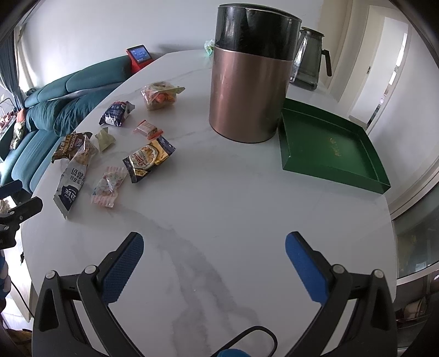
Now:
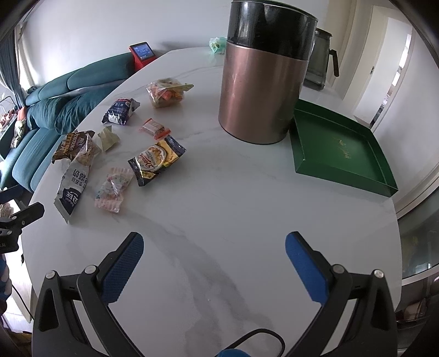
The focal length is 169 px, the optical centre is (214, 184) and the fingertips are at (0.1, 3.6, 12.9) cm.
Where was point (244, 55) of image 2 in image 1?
[230, 58]
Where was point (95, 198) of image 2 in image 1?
[91, 195]
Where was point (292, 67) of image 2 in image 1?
[277, 68]
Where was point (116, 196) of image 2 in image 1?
[111, 192]
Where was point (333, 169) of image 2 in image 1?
[323, 167]
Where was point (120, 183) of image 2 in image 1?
[115, 180]
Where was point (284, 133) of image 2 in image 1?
[272, 131]
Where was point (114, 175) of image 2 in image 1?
[109, 173]
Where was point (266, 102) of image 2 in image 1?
[252, 102]
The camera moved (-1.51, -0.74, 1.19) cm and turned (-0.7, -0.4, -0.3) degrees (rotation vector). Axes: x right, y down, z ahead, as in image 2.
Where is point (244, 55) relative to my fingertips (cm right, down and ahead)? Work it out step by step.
Same point in image 1: (230, 58)
Lens distortion: too large to triangulate
Depth ≈ 17.3 cm
Right of the camera ≈ 3.9 cm
Down from the camera ≈ -17.0 cm
From the fingertips = (right, down, depth) − fingertips = (3.9, -17.0, 17.3) − (0.1, 3.6, 12.9) = (3.8, -20.6, 4.4) cm
Would the fingertips close on that exact spot? no
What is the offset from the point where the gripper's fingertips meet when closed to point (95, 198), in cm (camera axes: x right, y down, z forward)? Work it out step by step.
Same point in image 1: (91, 195)
Lens distortion: too large to triangulate
Depth ≈ 20.1 cm
Right of the camera ≈ -17.3 cm
Down from the camera ≈ 2.1 cm
From the fingertips = (right, down, depth) − fingertips = (-17.3, 2.1, 20.1) − (0.1, 3.6, 12.9) = (-17.4, -1.5, 7.2) cm
Would the fingertips close on that exact spot? no
